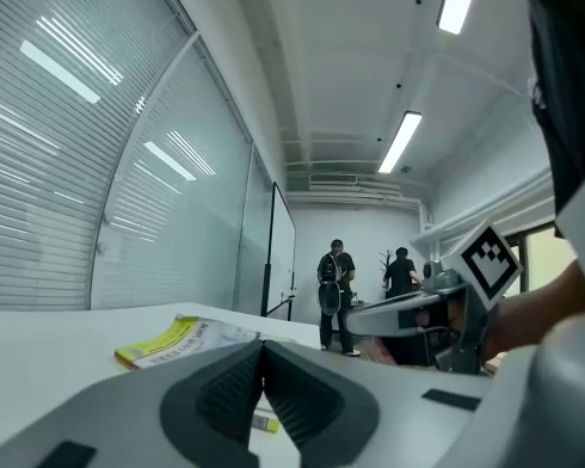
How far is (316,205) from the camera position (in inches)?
158.82

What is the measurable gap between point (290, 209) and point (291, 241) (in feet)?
6.817

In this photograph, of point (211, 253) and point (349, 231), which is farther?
point (349, 231)

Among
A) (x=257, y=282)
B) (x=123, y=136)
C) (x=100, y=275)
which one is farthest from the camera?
(x=257, y=282)

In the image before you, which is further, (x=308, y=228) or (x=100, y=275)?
(x=308, y=228)

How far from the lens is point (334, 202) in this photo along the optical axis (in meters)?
3.879

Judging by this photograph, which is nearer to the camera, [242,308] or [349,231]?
[242,308]

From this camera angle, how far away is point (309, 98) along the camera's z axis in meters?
2.337

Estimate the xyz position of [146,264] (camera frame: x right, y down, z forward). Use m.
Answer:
(-0.549, 0.109, 0.537)

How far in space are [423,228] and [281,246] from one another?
3.196 meters

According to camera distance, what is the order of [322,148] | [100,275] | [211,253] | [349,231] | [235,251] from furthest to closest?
[349,231]
[322,148]
[235,251]
[211,253]
[100,275]

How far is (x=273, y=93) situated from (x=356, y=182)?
210.9 centimetres

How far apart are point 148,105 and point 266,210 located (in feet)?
6.194

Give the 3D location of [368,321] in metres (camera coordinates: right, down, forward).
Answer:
(0.083, 0.091, 0.177)

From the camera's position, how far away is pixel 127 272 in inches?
17.66

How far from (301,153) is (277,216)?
255.0 centimetres

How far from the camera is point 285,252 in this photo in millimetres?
1703

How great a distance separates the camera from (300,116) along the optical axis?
2.594 metres

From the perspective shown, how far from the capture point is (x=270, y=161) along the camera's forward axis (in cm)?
244.3

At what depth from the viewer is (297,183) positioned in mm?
4061

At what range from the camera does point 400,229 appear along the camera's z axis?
3662mm

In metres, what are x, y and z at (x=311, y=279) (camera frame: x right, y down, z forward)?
(0.389, 0.925, 3.609)

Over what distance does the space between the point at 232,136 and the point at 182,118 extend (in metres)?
0.610
